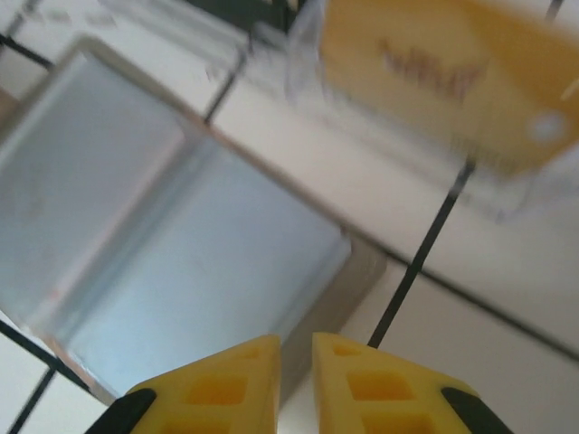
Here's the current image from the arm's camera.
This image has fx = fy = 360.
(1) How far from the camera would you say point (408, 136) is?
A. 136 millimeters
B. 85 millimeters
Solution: A
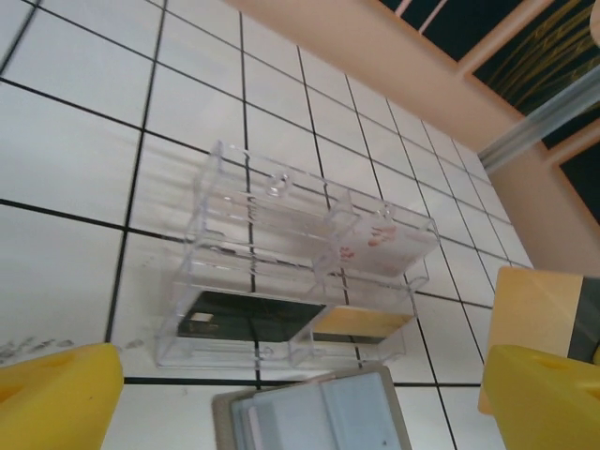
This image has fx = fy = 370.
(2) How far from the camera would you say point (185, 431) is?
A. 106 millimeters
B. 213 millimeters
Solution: B
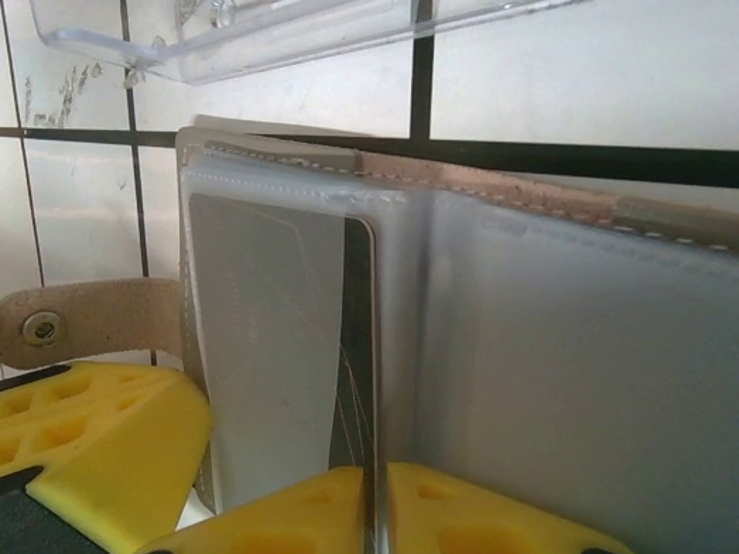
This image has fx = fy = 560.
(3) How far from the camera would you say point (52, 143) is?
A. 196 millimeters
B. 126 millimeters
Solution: A
